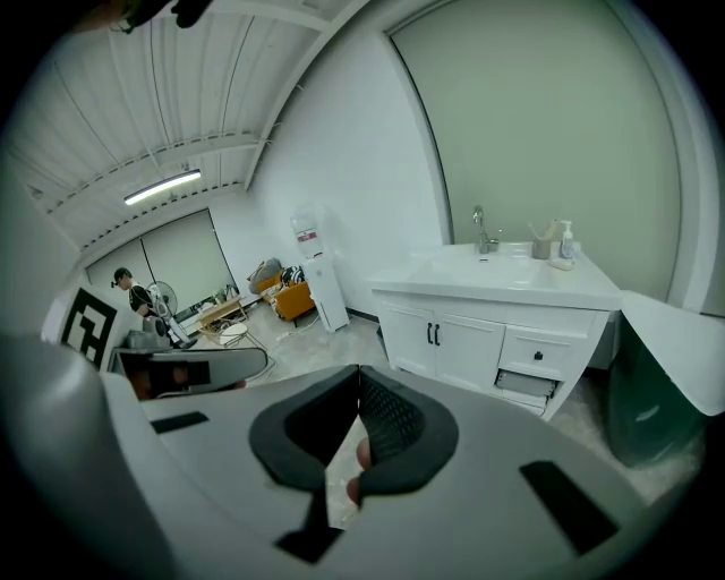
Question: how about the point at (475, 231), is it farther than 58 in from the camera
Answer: nope

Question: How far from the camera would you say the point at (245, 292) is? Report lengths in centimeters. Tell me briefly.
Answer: The depth of the point at (245, 292) is 359.1 cm.

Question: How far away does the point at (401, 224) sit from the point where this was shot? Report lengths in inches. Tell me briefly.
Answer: Along the camera's viewing axis, the point at (401, 224) is 46.1 in out.

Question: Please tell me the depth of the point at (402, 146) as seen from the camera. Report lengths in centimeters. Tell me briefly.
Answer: The point at (402, 146) appears at a camera distance of 90.0 cm.

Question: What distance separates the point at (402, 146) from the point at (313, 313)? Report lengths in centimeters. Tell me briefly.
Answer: The distance separating the point at (402, 146) and the point at (313, 313) is roughly 232.4 cm.

